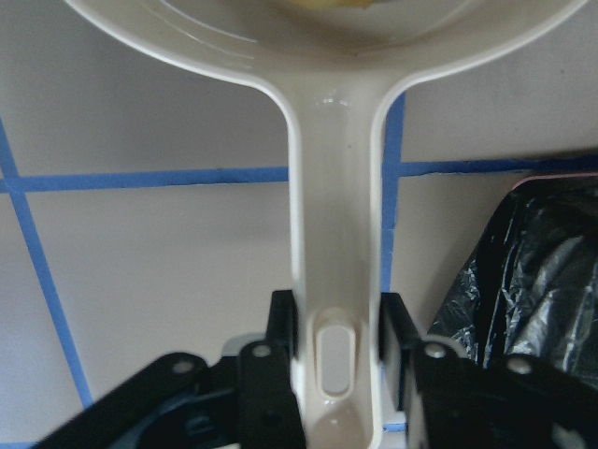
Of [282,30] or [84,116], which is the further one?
[84,116]

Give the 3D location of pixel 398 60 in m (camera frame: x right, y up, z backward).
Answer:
(0.033, 0.056, -0.148)

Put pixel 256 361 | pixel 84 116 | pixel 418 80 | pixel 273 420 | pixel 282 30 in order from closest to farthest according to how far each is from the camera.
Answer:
pixel 273 420, pixel 256 361, pixel 418 80, pixel 282 30, pixel 84 116

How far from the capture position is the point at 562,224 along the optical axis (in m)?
0.24

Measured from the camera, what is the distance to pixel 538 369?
3.99 inches

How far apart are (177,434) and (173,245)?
188 millimetres

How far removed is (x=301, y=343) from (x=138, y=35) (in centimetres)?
11.4

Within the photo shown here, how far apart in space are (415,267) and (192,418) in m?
0.21

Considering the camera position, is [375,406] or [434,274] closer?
[375,406]

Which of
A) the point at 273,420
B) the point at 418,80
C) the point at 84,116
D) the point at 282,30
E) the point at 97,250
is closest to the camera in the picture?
the point at 273,420

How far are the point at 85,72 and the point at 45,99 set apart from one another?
0.03 meters

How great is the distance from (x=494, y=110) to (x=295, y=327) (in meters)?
0.19

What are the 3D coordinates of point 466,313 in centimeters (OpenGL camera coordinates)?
(10.6, -5.8, -28.0)

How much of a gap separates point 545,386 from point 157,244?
0.23m

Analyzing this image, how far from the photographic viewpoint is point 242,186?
0.26m

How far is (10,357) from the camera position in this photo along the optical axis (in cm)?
29.7

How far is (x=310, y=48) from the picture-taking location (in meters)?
0.17

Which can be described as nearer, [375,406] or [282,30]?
[375,406]

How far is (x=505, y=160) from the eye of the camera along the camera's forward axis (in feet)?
0.87

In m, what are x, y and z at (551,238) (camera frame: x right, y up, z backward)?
(0.140, -0.009, -0.244)

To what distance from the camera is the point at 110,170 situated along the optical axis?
0.26 metres

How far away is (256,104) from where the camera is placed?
248mm

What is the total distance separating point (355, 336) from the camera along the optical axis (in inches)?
5.91
